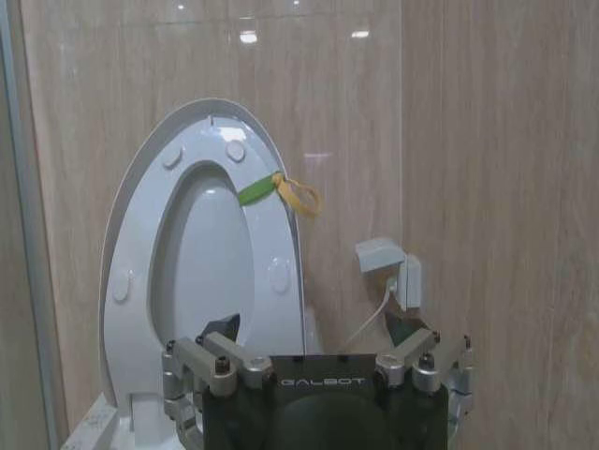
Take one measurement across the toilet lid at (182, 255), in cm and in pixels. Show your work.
Physical span ~ 36.6 cm
Opposite edges: (102, 260), (299, 250)
Span in the image = sqrt((299 - 102)**2 + (260 - 250)**2) = 197 px
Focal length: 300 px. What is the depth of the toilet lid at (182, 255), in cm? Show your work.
Depth = focal length * physical span / span in the image = 300 * 36.6 / 197 = 55.7 cm
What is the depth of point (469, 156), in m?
0.537
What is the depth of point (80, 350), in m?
0.894
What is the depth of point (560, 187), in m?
0.350
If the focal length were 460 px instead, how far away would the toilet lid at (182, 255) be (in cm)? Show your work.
Depth = focal length * physical span / span in the image = 460 * 36.6 / 197 = 85.5 cm
